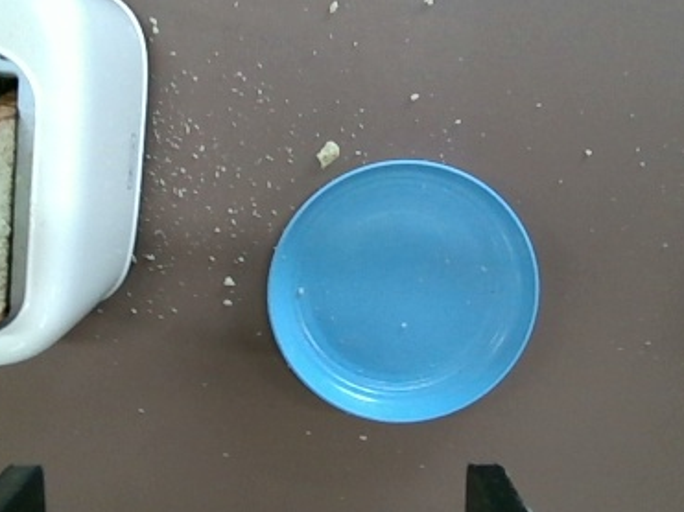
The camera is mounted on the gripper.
1. The blue plate at 406,291: how wide (inches)?
7.8 inches
2. Which is further off, the blue plate at 406,291 or the toaster at 85,128?
the blue plate
3. What distance is there between the toaster at 85,128 and the blue plate at 406,291 (inches)?
10.7 inches
